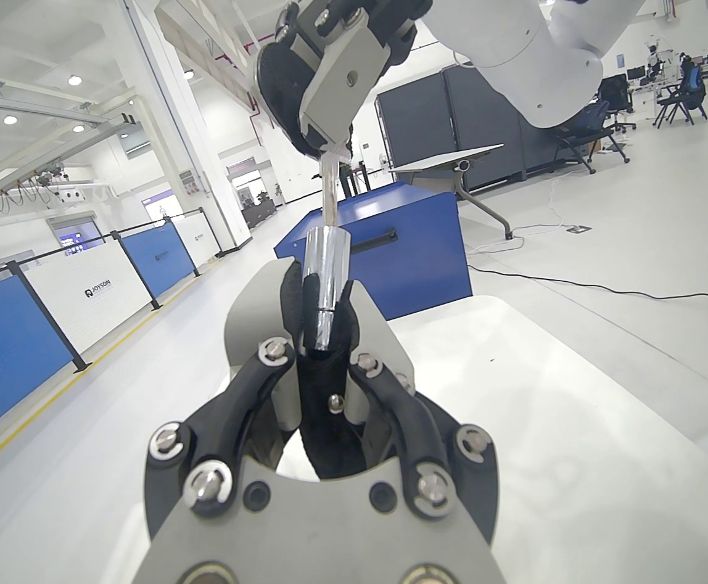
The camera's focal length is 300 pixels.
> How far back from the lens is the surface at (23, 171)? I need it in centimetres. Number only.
411.7
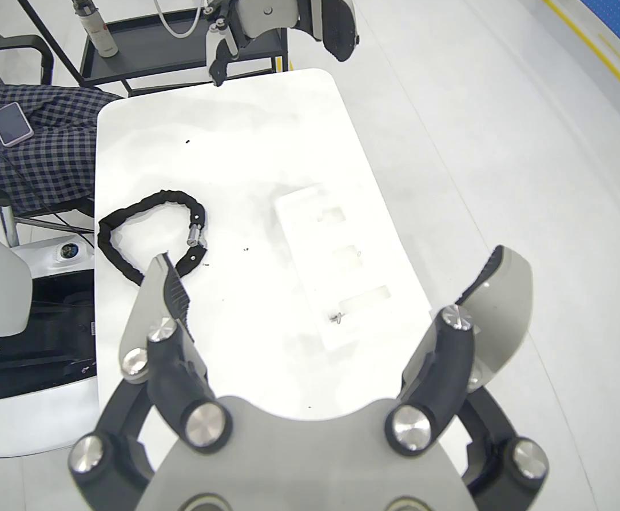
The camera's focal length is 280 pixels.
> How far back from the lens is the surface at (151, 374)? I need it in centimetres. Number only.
7.7
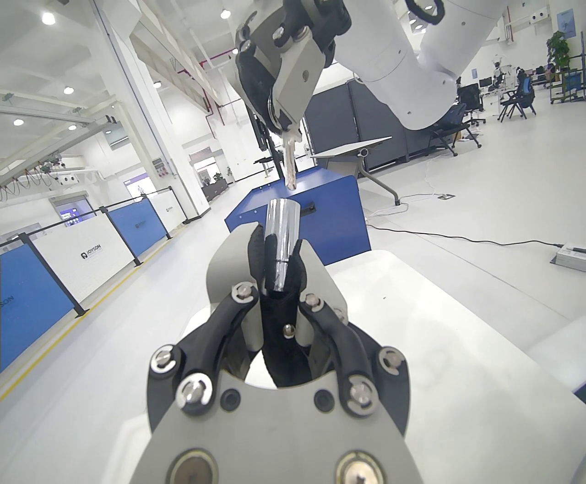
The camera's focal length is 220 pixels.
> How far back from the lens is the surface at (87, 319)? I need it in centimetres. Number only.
254.3
